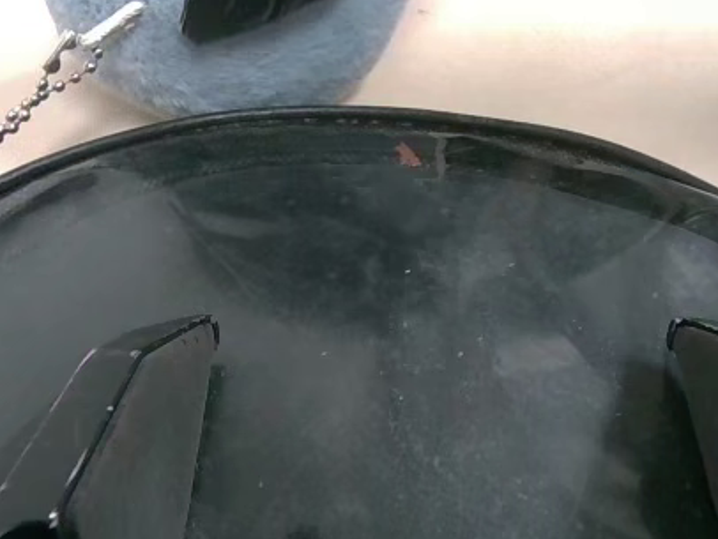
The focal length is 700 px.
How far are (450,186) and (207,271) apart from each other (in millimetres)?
46

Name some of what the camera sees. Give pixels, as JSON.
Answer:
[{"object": "bead chain", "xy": [20, 121]}]

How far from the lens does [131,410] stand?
0.236ft

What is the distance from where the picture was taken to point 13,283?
11.8cm

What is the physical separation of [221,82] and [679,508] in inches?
4.44

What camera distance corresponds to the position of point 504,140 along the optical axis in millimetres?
131

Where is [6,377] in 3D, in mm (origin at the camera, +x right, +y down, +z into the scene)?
(-54, 17, 109)

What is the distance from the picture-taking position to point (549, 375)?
105 mm

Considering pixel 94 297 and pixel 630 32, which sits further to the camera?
pixel 630 32

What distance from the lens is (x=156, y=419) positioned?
8.0 cm

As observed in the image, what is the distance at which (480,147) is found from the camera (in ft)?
0.430

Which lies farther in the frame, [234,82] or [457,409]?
[234,82]

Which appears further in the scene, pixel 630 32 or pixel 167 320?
pixel 630 32

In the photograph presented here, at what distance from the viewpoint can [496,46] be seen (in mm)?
180

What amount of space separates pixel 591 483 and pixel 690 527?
1.4 cm

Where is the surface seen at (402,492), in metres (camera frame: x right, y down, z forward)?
(0.006, 0.031, 0.096)

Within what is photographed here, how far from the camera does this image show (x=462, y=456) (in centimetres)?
9.8

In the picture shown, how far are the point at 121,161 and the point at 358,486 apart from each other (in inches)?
2.89
